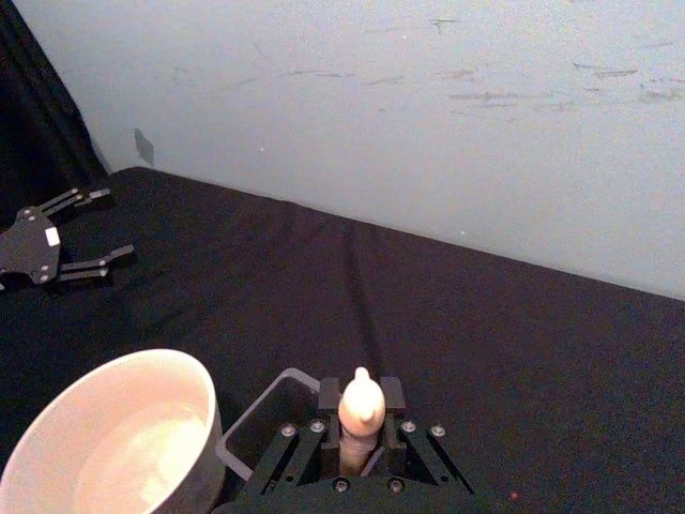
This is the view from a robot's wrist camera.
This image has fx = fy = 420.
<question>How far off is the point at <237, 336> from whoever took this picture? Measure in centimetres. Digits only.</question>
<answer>40</answer>
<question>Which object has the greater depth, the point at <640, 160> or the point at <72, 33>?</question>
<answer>point at <72, 33></answer>
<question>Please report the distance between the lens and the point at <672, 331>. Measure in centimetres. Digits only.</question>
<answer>32</answer>
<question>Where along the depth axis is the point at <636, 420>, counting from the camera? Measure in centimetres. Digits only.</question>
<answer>28</answer>
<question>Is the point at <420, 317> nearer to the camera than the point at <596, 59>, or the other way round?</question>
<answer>point at <596, 59></answer>
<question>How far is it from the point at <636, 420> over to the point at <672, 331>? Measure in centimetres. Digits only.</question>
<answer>9</answer>
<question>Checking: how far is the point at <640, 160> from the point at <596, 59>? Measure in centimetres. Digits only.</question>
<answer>8</answer>
